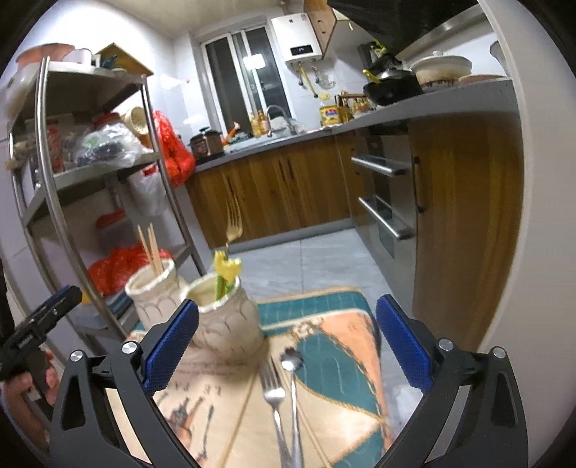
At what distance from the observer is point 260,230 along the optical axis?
1.744 meters

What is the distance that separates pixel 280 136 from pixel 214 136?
1.922 ft

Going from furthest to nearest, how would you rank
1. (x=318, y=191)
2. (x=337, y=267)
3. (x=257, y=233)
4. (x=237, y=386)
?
(x=257, y=233)
(x=318, y=191)
(x=337, y=267)
(x=237, y=386)

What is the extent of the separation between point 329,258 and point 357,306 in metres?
1.137

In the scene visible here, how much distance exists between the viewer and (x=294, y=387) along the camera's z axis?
204 mm

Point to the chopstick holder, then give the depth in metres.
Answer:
(155, 299), 0.228 metres

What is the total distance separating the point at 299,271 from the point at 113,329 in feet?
3.605

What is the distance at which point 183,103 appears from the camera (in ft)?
5.432

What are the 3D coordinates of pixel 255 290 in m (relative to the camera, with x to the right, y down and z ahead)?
(-0.198, 0.314, 1.293)

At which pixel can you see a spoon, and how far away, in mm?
(291, 369), 228 mm

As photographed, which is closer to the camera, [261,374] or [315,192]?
[261,374]

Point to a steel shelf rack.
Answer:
(47, 173)

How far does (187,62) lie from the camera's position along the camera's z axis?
4.874ft

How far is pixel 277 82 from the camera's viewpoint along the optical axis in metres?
1.834

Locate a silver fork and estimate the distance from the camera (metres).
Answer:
(274, 396), 0.198 metres

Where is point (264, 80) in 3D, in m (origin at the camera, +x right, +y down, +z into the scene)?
(-0.252, -1.595, 1.828)

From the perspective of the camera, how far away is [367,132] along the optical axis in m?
0.786

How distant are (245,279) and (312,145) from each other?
102.9 cm

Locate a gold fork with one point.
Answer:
(233, 223)

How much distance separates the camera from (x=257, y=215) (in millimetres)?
1690

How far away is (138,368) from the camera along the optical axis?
0.181 feet

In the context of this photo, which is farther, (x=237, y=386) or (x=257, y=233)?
(x=257, y=233)
